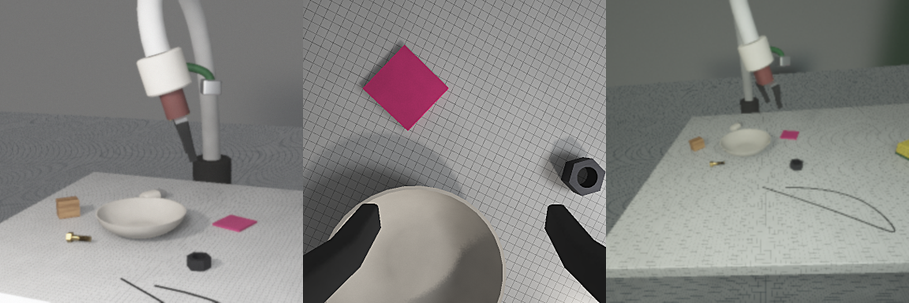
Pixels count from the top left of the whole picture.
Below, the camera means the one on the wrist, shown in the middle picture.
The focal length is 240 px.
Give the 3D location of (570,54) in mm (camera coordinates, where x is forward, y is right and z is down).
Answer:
(232, 115, -96)

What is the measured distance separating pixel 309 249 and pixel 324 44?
0.635 feet

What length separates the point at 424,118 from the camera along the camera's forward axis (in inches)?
9.15

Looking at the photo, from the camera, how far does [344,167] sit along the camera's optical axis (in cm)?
23.3

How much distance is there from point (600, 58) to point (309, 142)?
29.3 cm

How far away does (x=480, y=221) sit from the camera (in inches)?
8.37

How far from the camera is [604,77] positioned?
0.234 m

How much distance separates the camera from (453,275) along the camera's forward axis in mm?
238

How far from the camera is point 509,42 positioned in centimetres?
23.0

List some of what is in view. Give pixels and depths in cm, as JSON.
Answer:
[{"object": "nut", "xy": [591, 179], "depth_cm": 23.1}, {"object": "tile", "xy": [405, 88], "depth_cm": 22.6}, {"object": "bowl", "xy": [427, 252], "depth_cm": 23.6}]

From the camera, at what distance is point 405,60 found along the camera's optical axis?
0.738ft

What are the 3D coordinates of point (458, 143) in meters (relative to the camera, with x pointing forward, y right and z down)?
(0.235, 0.004, -0.008)

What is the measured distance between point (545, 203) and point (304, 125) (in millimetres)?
245

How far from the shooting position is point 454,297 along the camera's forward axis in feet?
0.771

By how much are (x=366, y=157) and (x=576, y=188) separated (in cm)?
20.1
